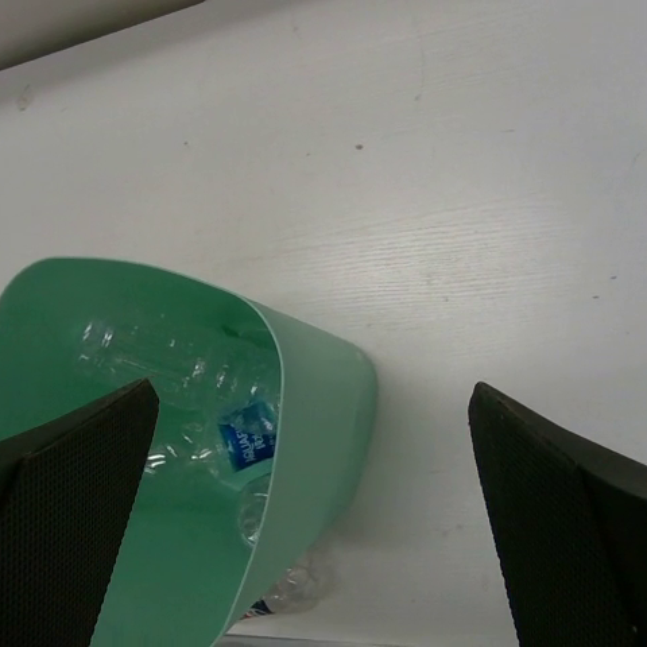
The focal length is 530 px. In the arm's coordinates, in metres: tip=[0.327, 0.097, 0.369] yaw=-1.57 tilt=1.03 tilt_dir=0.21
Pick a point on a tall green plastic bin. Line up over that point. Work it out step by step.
Tall green plastic bin: at (188, 576)
Going straight down, the gripper lands at: (453, 391)
Error right in the picture ≈ -0.161 m
Error up in the picture ≈ -0.129 m
Picture right, in the arm's axes = (cos(yaw), sin(yaw)) = (cos(-1.57), sin(-1.57)) = (0.001, -1.000)
Picture up, in the arm's axes = (-sin(yaw), cos(yaw)) = (1.000, 0.001)
Move = error right × picture right + error up × picture up = -0.161 × (0.001, -1.000) + (-0.129) × (1.000, 0.001) = (-0.129, 0.161) m
Goal = tip + move = (0.327, 0.097) + (-0.129, 0.161) = (0.198, 0.258) m
Length of the move = √((-0.129)² + 0.161²) = 0.206 m
Lined up before the move (within 0.02 m)? 0.206 ≥ 0.02, so no
